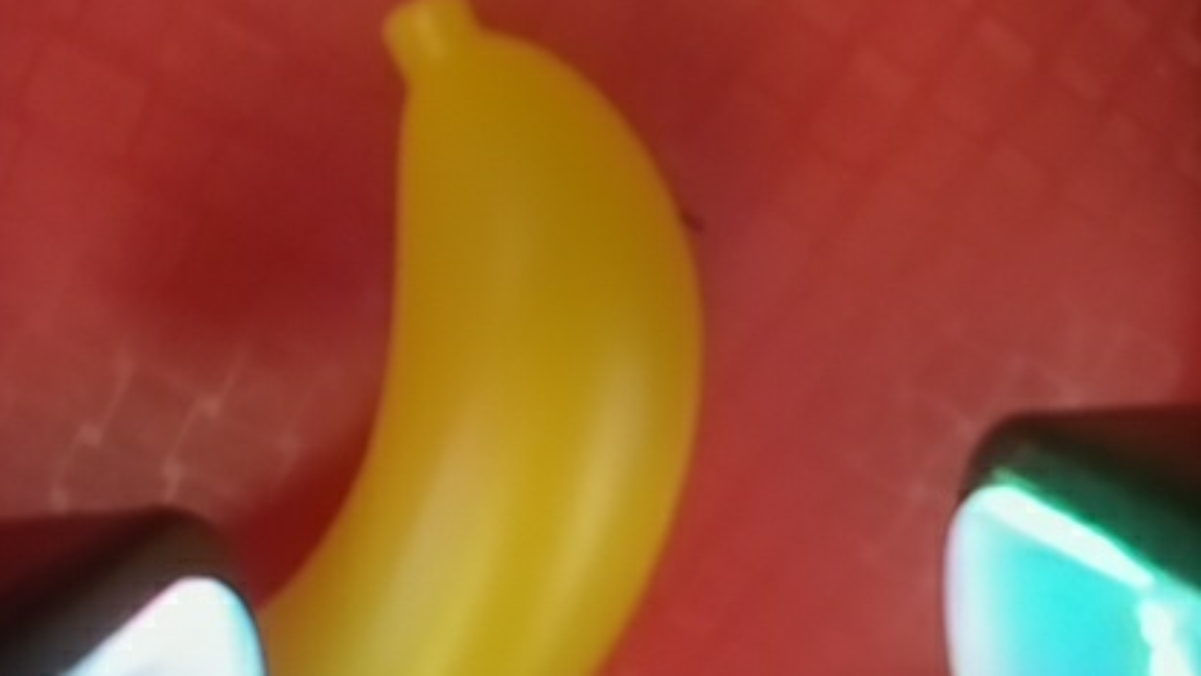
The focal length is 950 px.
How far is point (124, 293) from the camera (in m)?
0.082
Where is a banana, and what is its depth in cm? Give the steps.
Position in the image: (471, 585)
Opposite edges: (370, 446), (673, 509)
Span in pixels = sqrt((673 - 370)**2 + (509 - 446)**2) = 309 px
Real span ~ 2.4 cm
Depth = focal length * real span / span in pixels = 950 * 2.4 / 309 = 7.4 cm
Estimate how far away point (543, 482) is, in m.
0.067
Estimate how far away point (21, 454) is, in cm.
8.5
